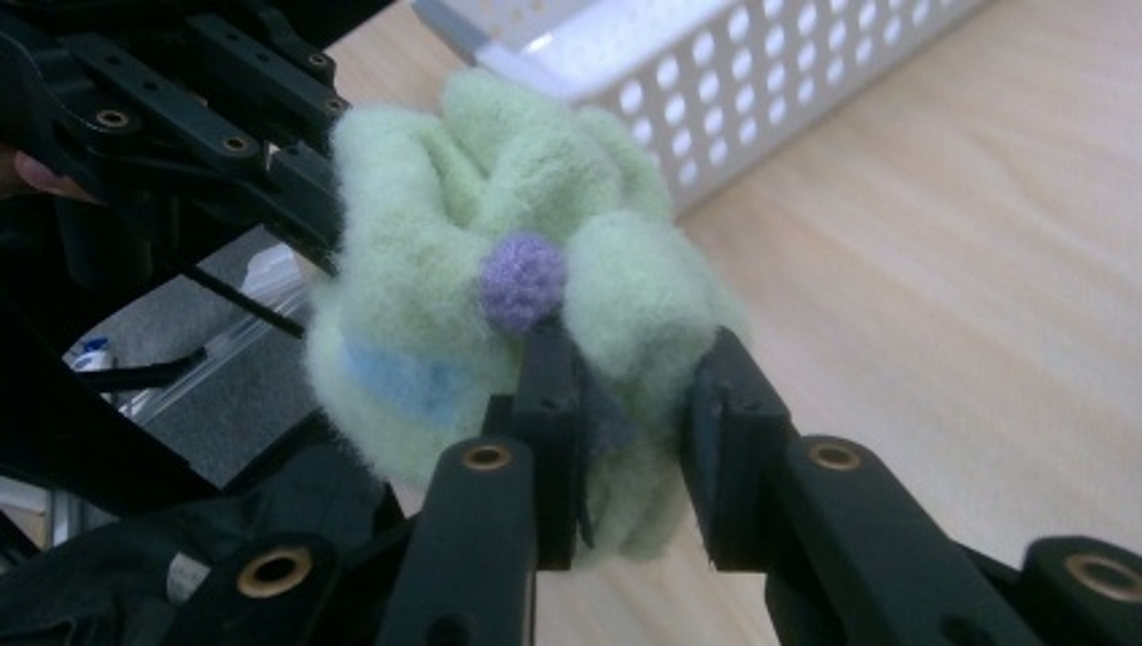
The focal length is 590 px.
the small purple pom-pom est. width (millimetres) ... 12
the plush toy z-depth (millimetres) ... 90
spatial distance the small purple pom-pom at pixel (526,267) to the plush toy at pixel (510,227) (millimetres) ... 8
